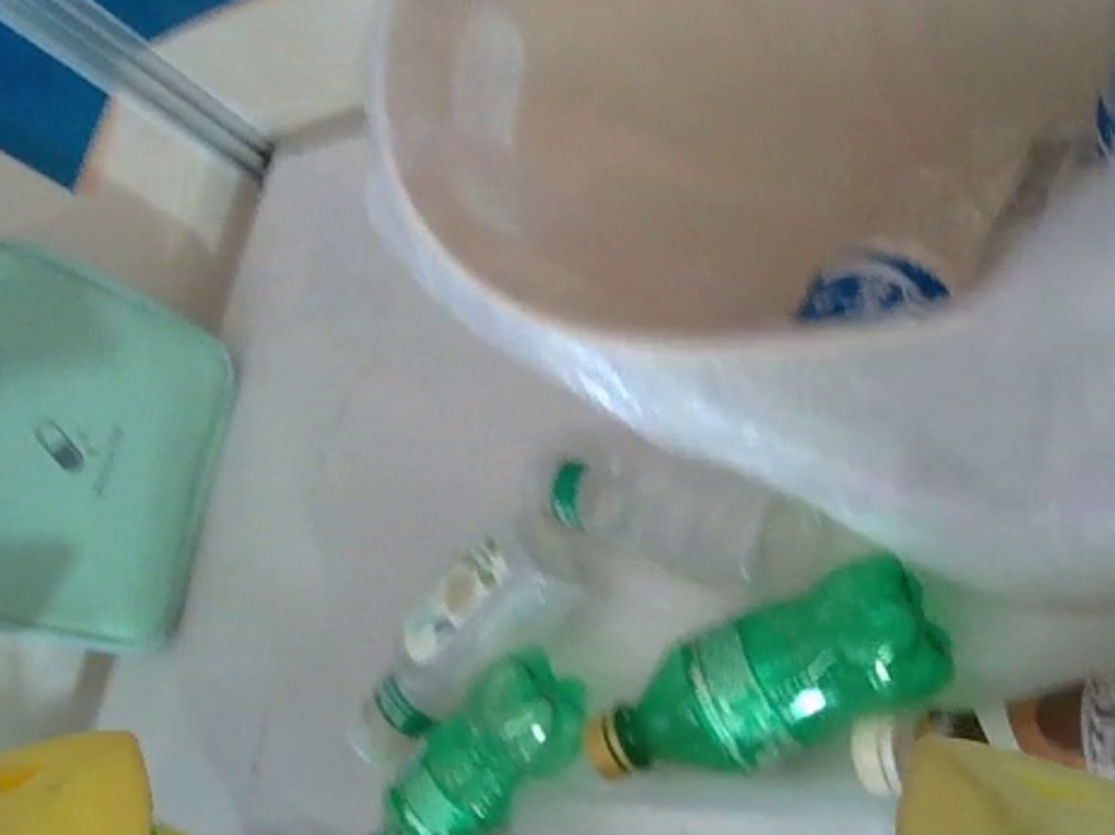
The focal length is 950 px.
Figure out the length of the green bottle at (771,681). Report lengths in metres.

Approx. 0.155 m.

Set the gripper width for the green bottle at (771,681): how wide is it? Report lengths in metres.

Approx. 0.055 m.

